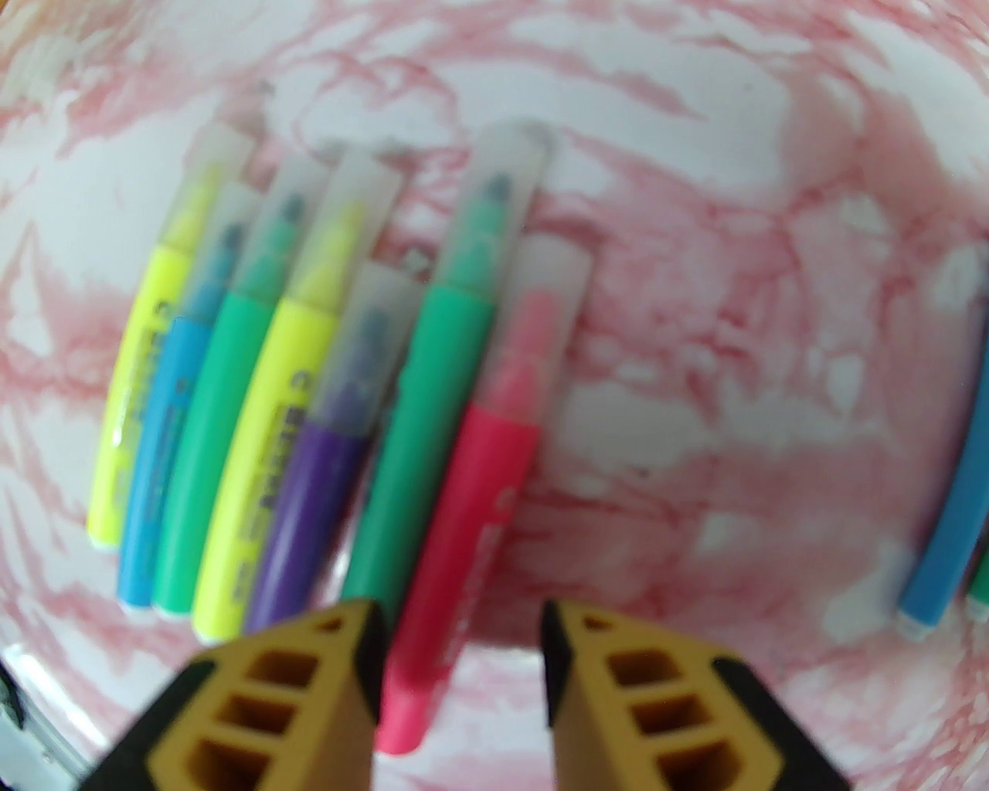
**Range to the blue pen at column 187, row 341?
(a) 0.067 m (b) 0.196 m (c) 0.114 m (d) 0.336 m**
(c)

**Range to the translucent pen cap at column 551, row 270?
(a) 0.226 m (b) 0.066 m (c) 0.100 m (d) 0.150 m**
(c)

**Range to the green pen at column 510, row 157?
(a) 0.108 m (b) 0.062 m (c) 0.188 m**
(a)

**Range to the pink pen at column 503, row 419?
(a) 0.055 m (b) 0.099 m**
(b)

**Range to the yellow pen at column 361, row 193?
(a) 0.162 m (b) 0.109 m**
(b)

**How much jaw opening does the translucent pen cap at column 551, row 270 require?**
0.015 m

